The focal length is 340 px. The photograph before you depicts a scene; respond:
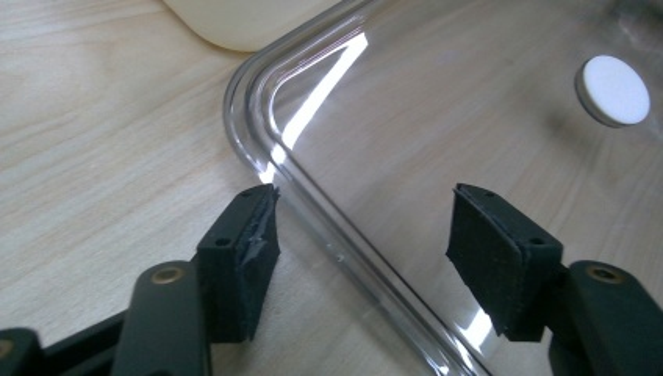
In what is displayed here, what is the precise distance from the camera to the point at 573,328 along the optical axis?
0.199 feet

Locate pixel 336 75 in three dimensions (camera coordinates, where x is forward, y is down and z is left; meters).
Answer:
(0.153, -0.050, -0.002)

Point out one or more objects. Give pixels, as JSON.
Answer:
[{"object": "knob", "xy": [613, 90]}]

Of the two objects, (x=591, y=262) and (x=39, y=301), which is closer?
(x=591, y=262)

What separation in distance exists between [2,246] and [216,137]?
66mm

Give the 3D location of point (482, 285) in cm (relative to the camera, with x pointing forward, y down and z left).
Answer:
(8.2, 2.4, -3.6)

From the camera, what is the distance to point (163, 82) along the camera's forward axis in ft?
0.415

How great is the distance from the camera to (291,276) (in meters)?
0.108

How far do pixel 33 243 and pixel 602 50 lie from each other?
329mm

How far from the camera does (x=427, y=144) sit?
0.149 meters

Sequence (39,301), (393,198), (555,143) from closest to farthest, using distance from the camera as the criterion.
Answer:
(39,301) → (393,198) → (555,143)

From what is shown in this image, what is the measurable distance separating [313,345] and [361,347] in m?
0.015

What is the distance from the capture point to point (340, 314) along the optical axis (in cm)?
10.6

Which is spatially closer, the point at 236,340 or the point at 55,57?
the point at 236,340

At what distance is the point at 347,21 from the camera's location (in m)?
0.168

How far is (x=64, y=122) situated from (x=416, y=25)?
17.0 cm

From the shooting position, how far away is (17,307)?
0.086 meters

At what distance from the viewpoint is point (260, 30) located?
0.134 meters
